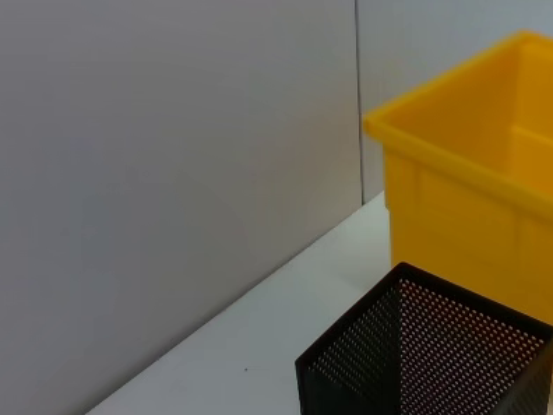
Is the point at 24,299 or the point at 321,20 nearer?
the point at 24,299

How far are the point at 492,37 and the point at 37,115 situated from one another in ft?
1.273

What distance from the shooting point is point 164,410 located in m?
0.447

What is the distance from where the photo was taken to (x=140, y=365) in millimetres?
472

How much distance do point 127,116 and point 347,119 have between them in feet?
0.567

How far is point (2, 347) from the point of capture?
39.7 cm

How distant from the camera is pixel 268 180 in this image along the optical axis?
496 mm

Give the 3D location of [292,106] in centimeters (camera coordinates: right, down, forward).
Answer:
(0.9, -5.8, 48.9)

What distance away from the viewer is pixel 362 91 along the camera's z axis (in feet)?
1.750

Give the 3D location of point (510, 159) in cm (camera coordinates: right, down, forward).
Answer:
(15.1, -3.1, 54.1)

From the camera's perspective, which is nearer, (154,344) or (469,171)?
(469,171)

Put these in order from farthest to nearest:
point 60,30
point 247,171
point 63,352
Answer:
point 247,171
point 63,352
point 60,30

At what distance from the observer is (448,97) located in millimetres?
477

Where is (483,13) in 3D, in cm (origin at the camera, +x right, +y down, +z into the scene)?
(15.1, -14.2, 61.6)

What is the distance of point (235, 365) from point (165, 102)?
15.0 cm

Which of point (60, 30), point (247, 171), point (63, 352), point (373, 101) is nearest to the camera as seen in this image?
point (60, 30)

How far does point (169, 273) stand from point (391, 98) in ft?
0.647

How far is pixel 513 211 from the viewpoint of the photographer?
0.394 m

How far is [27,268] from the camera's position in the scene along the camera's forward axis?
1.283ft

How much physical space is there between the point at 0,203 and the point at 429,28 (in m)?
0.318

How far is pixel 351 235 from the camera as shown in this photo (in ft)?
1.822

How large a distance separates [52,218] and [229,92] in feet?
0.376

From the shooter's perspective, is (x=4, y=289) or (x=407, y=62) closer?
(x=4, y=289)
